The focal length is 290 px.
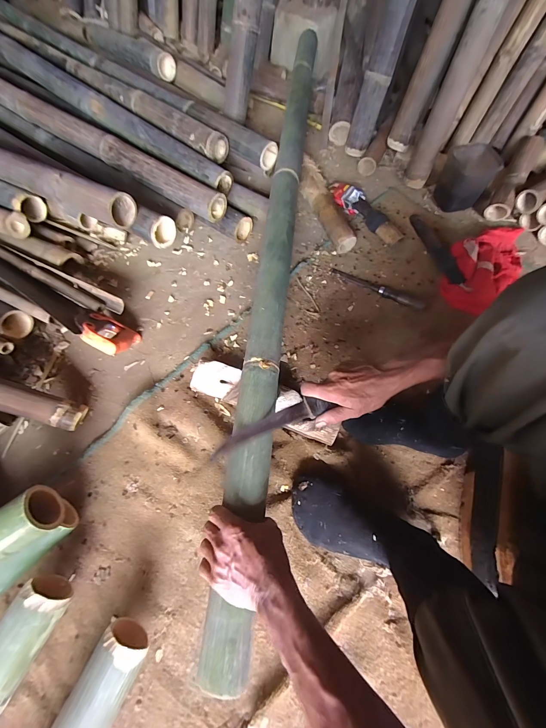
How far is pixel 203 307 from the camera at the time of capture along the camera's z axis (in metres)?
0.700

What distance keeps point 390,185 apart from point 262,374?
2.486 feet

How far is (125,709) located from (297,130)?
3.949 ft

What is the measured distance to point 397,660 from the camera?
0.434 m

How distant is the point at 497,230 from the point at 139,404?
0.953 meters

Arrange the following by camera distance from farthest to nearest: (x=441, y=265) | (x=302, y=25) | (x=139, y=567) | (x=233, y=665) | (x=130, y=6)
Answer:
(x=130, y=6) → (x=302, y=25) → (x=441, y=265) → (x=139, y=567) → (x=233, y=665)

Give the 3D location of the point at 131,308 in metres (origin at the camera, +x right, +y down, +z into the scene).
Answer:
(-0.340, -0.134, 0.699)

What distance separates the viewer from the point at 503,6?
56.9 cm

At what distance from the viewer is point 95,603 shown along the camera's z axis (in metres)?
0.465

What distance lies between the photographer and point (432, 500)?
527mm

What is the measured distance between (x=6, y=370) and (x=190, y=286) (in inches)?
17.13

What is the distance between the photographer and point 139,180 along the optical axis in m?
0.747

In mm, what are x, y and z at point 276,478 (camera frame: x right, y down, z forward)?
(7, 212, 541)

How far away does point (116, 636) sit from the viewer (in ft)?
1.292

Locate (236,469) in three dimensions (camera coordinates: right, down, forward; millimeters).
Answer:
(-56, 163, 446)

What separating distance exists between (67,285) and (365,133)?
0.919m

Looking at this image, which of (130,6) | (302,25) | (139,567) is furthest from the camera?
(130,6)

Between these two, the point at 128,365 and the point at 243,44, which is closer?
the point at 128,365

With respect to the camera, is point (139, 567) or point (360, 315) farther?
point (360, 315)

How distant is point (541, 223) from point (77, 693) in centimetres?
126.9

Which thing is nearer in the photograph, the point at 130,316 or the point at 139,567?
the point at 139,567

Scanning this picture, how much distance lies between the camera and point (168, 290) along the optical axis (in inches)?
28.61

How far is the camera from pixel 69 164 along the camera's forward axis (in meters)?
0.840
